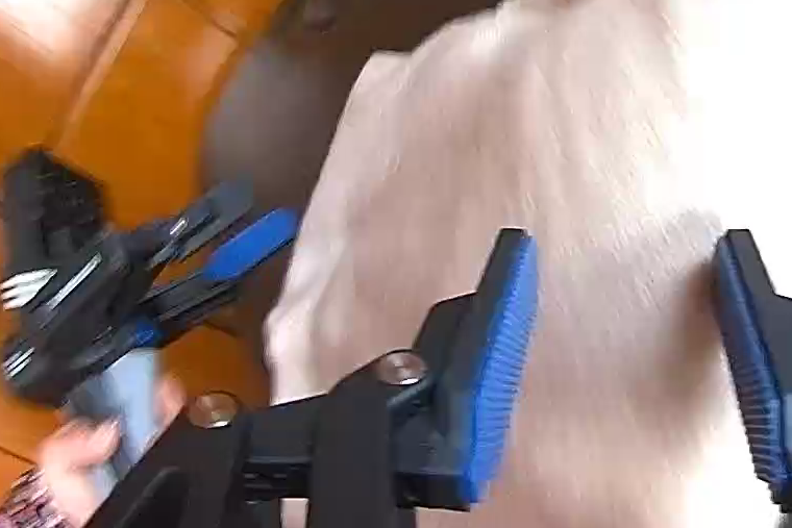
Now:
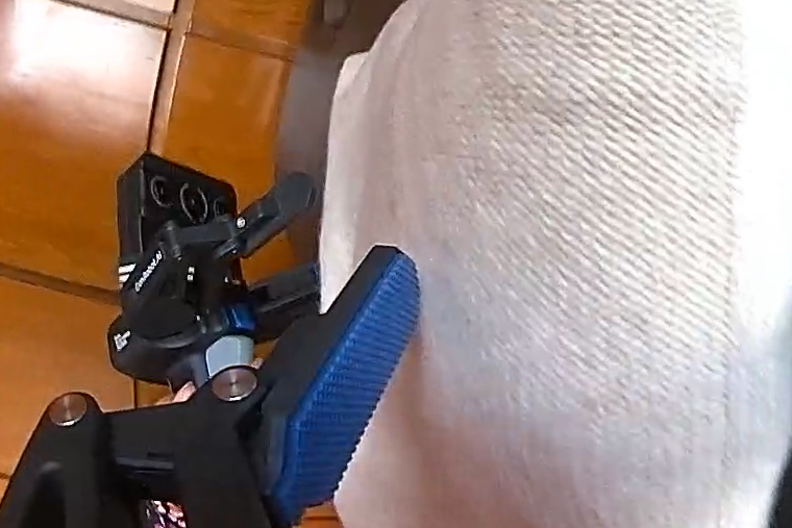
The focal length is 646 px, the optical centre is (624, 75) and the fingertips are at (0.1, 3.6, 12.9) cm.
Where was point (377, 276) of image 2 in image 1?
[517, 257]
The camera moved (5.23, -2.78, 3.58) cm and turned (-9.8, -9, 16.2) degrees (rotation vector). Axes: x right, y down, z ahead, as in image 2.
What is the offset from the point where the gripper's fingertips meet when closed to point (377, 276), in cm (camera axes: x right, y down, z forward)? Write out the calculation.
Match in image 1: (517, 257)
Lens distortion: large, but it has little effect on this depth
Without the rotation = (517, 257) rotated by (9.8, 9, -16.2) degrees = (658, 150)
Disparity in x = 658 - 377 = 281 px
Pixels from centre = 658 - 624 = 34 px
Depth = (focal length * move right - pixels from centre * move ahead) / disparity = (646 * 5.23 - 34 * 3.58) / 281 = (3378.58 - 121.72) / 281 = 3256.86 / 281 = 11.6 cm
Right of the camera ≈ -4.9 cm
Down from the camera ≈ 4.0 cm
From the fingertips = (right, down, depth) - fingertips = (-4.9, 4.0, 11.6) - (0.1, 3.6, 12.9) = (-5.0, 0.4, -1.3) cm
Between the fingers? maybe
